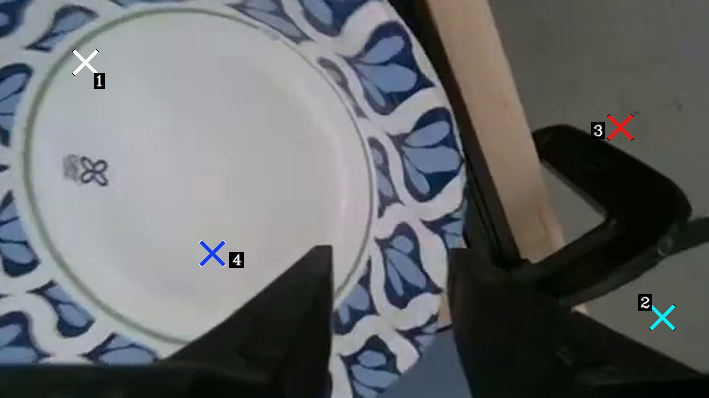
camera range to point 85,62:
14 cm.
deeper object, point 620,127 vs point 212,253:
Point 620,127.
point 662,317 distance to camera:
135 cm.
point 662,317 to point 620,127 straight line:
60 cm.
